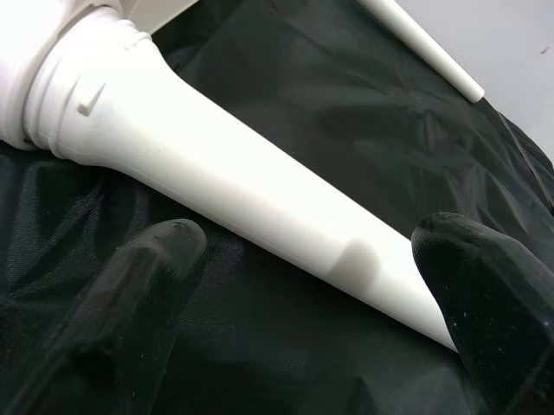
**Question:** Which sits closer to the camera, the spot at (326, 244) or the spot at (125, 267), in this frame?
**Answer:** spot at (125, 267)

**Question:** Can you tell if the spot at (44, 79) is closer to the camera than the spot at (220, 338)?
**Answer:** yes

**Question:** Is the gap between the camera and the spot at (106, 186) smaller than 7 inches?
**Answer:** yes

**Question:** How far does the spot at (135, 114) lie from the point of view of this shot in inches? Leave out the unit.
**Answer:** 4.3

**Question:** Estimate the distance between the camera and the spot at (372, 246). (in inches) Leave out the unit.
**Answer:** 5.7

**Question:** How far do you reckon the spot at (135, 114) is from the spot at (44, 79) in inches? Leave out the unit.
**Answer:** 1.0

